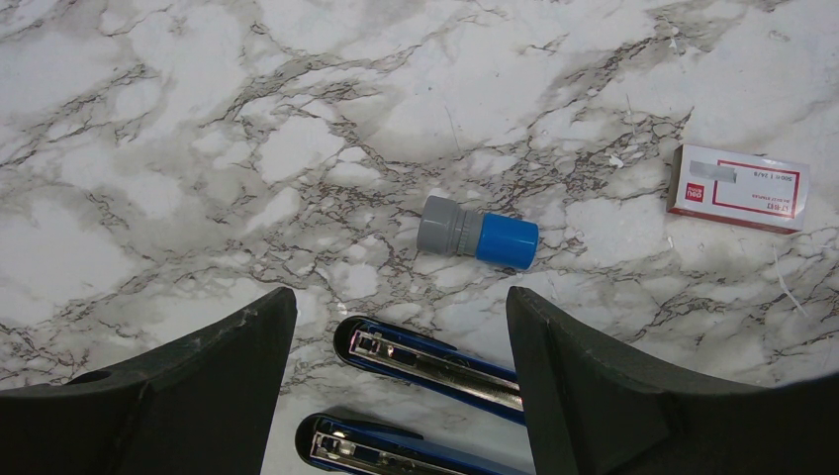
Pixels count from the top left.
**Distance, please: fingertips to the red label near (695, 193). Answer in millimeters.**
approximately 192 millimeters

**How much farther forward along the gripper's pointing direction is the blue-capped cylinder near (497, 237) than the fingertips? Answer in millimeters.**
approximately 70 millimeters

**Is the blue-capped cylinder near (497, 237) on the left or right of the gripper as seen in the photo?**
right

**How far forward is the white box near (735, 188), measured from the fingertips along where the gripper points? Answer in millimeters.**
approximately 95 millimeters

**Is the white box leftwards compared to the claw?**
no

